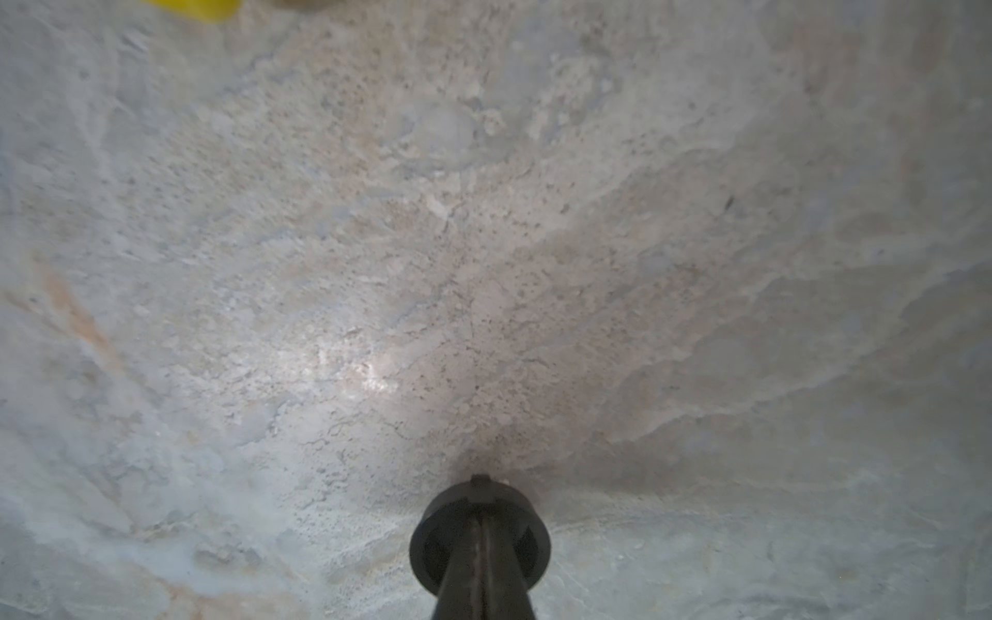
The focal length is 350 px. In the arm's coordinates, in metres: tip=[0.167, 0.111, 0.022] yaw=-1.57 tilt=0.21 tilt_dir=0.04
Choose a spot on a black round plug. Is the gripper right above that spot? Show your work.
Black round plug: at (429, 543)
Where the gripper would land: (482, 501)
Gap right in the picture ≈ -0.015 m
Gap up in the picture ≈ -0.007 m
Picture right, in the arm's axes = (cos(yaw), sin(yaw)) = (cos(-1.57), sin(-1.57)) = (0.001, -1.000)
Picture up, in the arm's axes = (-sin(yaw), cos(yaw)) = (1.000, 0.001)
Move = gap right · picture right + gap up · picture up = -0.015 · (0.001, -1.000) + (-0.007) · (1.000, 0.001) = (-0.007, 0.015) m
Goal = tip + move = (0.167, 0.111) + (-0.007, 0.015) = (0.160, 0.126) m
Length of the move = √((-0.007)² + 0.015²) = 0.017 m
Lined up (within 0.02 m)? 0.017 < 0.02, so yes
